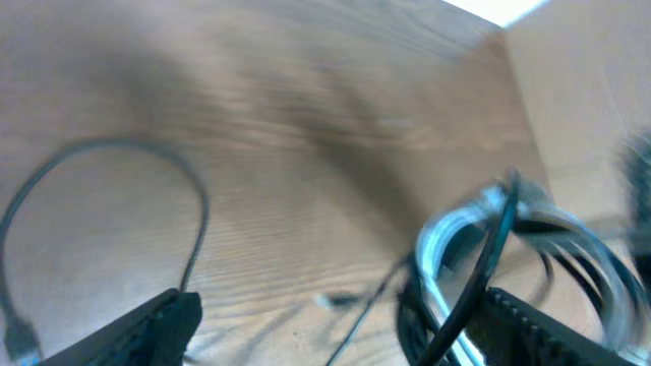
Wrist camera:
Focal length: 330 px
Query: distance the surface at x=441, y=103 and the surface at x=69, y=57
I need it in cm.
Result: 56.0 centimetres.
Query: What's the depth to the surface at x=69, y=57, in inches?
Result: 11.6 inches.
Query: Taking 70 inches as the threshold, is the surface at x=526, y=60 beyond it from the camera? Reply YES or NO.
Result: NO.
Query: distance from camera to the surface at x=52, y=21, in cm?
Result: 29.4 centimetres.
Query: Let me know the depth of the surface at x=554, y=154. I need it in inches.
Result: 31.4 inches.
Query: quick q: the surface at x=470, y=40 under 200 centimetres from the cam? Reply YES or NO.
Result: YES.
